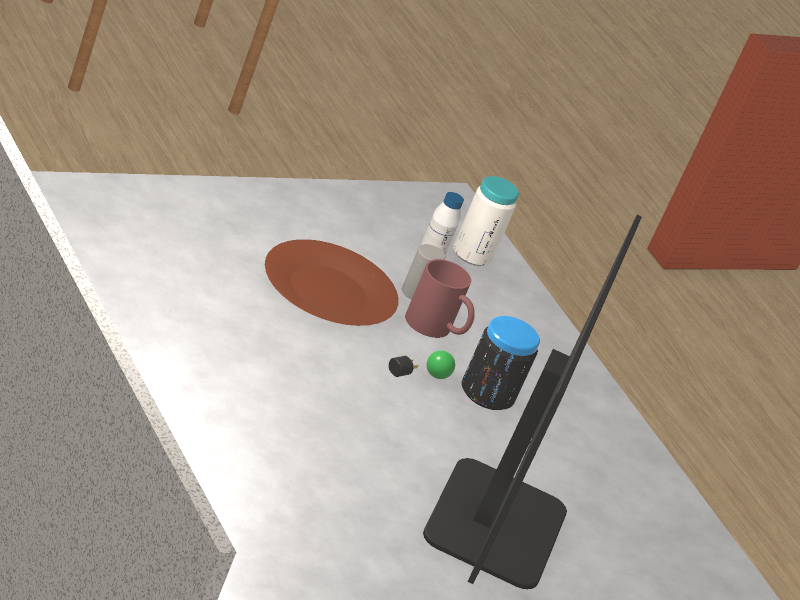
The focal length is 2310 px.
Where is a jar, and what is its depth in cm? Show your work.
Position in the image: (486, 221)
Edge pixels: (468, 262), (504, 179)
Apparent span = √((504 − 468)² + (262 − 179)²) = 90 px
Real span ≈ 14.5 cm
Distance = focal length × real span / apparent span = 2310 × 14.5 / 90 = 372.2 cm
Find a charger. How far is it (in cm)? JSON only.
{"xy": [401, 366], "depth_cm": 338.6}
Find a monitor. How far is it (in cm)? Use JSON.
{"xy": [487, 488], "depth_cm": 323.6}
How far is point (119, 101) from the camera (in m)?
5.159
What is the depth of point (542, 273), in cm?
517.3
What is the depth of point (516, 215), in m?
5.345
